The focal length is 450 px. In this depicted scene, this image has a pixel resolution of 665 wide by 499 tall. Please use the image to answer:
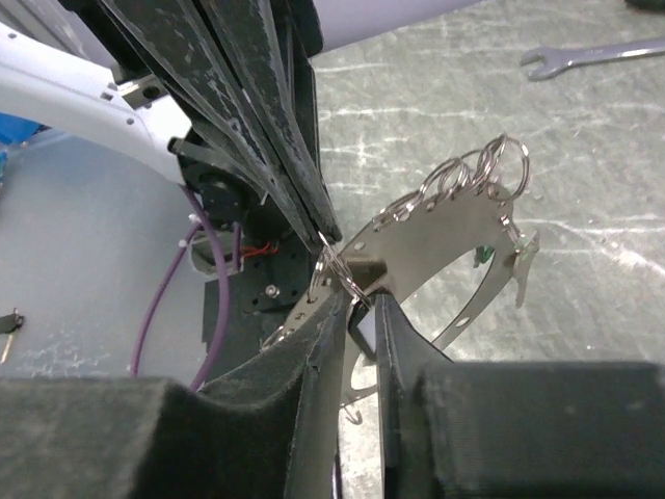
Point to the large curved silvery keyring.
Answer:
(450, 234)

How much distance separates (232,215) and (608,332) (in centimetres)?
31.8

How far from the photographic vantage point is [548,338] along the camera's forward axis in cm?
33.7

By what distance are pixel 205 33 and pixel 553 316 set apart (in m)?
0.325

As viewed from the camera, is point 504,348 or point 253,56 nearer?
point 253,56

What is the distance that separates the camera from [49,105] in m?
0.364

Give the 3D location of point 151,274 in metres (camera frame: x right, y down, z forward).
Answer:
(-0.195, 0.028, 0.510)

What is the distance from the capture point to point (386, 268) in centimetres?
15.5

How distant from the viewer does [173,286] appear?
0.491 metres

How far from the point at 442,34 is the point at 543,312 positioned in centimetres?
37.7

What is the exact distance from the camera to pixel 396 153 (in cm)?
48.1

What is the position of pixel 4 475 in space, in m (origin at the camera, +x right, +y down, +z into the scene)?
(-0.021, 0.015, 0.032)

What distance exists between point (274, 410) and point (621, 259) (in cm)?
37.9

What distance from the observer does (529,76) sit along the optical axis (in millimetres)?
466

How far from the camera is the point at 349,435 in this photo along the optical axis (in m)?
0.357

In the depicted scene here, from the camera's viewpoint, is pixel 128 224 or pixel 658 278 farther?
pixel 128 224

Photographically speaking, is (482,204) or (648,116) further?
(648,116)

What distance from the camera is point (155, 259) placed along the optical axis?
1.704 feet
